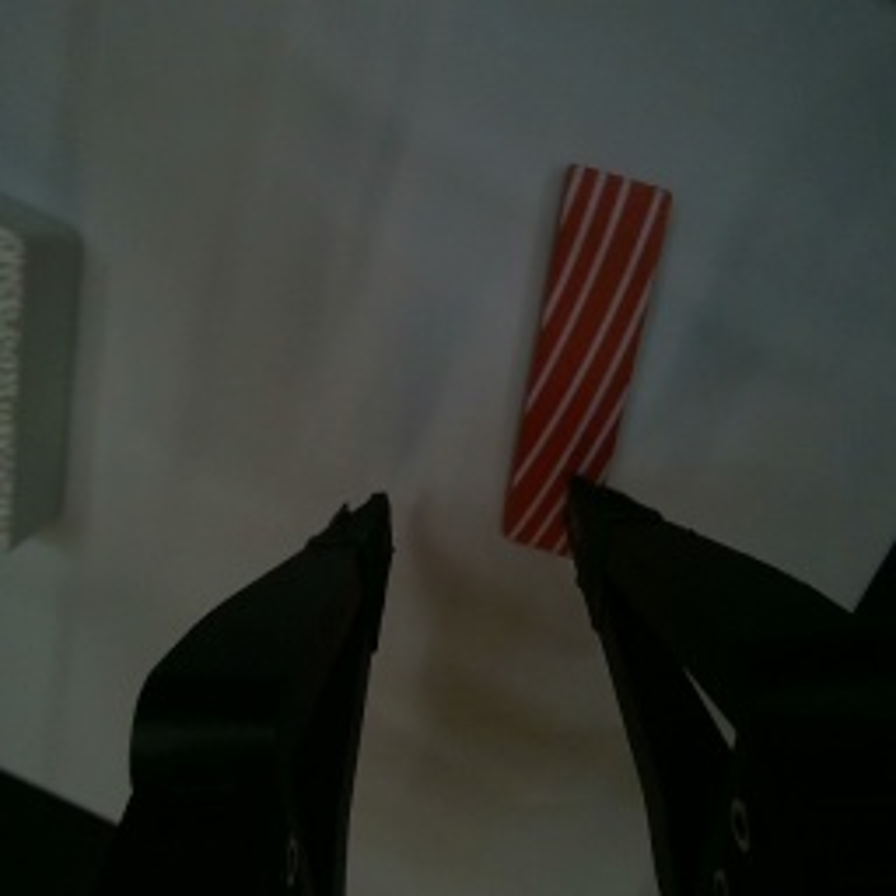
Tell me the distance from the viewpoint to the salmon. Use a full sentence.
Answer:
The z-distance from the camera to the salmon is 144 millimetres.
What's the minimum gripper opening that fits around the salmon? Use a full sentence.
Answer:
In reality, the salmon is 25 millimetres wide.
